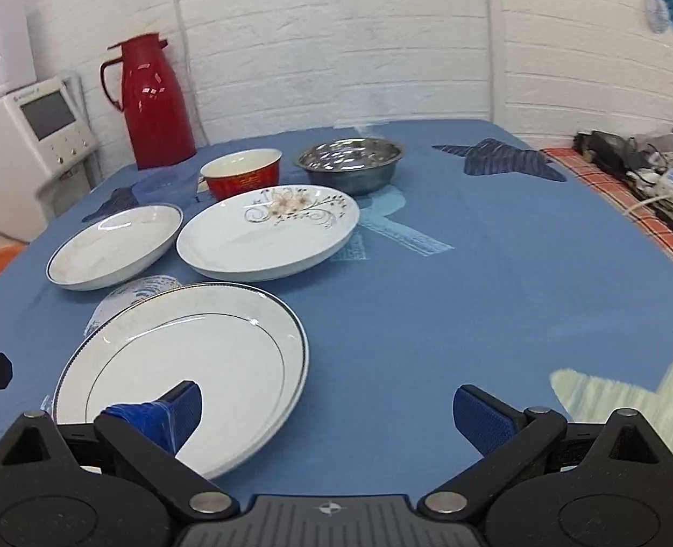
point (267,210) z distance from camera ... 45.3 cm
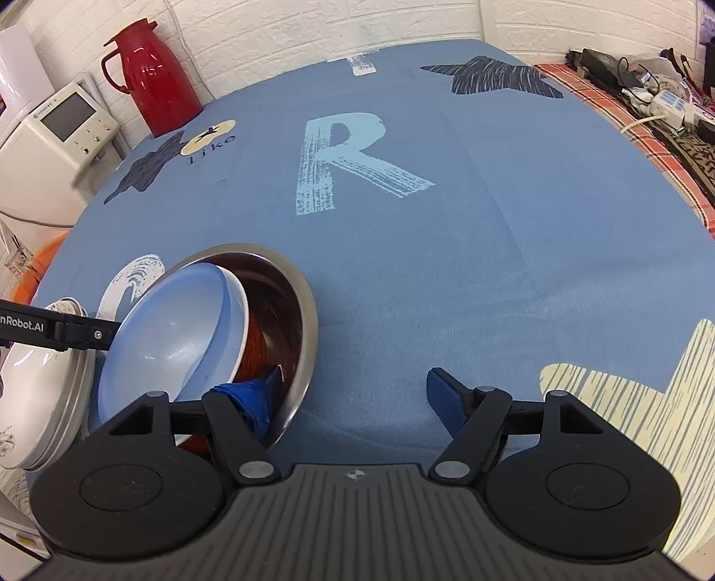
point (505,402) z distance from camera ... 8.5 cm
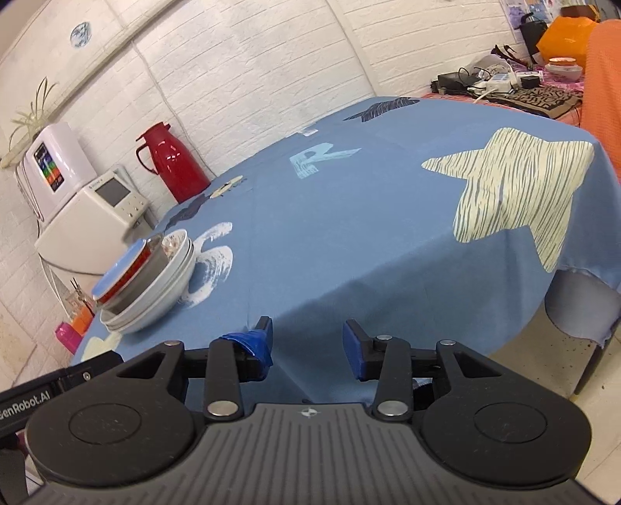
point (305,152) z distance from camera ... 62.7 cm
